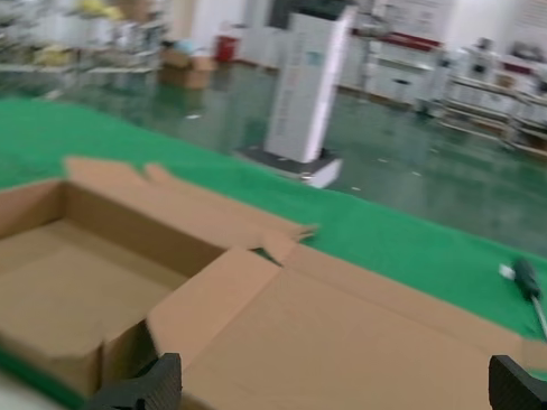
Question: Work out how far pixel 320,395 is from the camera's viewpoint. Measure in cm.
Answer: Close to 31.0cm.

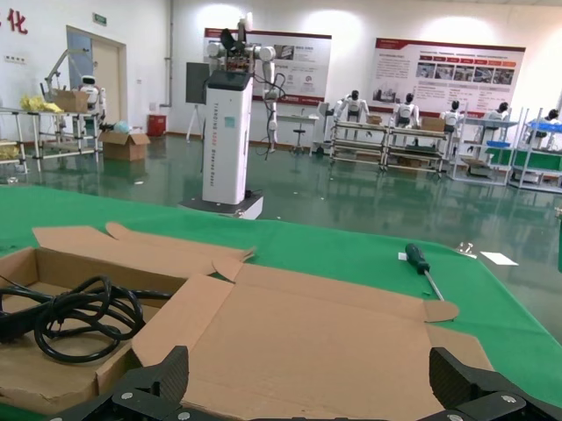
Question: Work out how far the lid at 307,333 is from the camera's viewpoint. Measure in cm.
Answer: Close to 39.3cm.

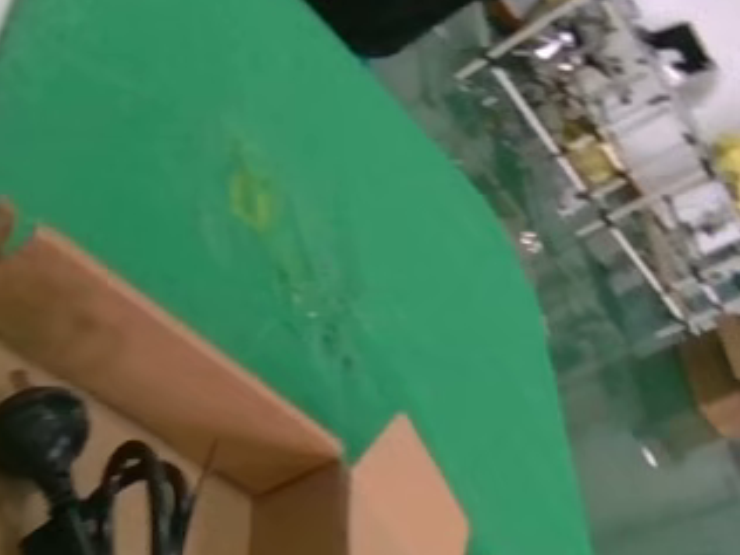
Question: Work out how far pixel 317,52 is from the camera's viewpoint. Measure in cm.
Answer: Close to 76.1cm.

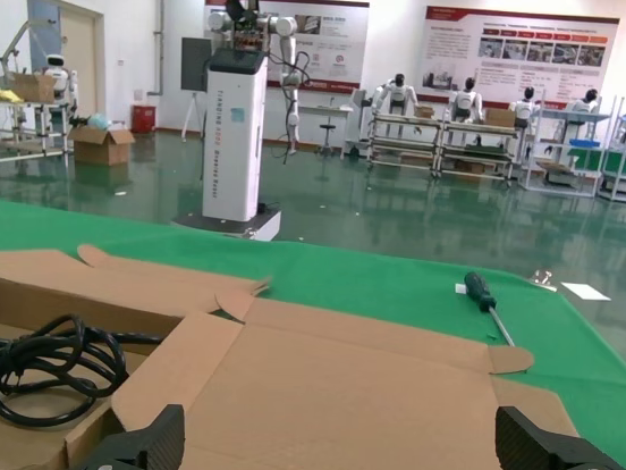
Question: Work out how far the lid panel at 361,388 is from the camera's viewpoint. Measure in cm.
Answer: Close to 39.6cm.

